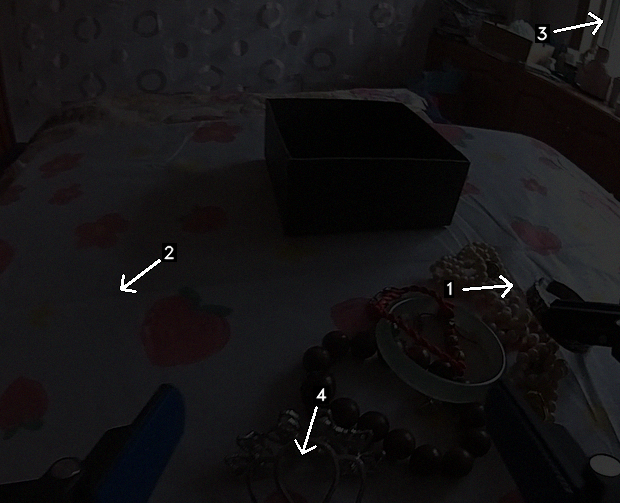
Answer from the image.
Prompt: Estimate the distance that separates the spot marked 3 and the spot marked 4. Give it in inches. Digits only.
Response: 91.7

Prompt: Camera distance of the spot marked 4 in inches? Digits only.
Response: 5.6

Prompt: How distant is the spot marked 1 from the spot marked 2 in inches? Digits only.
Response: 9.9

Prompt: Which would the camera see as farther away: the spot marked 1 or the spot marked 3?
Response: spot marked 3

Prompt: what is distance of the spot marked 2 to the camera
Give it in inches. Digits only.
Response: 8.4

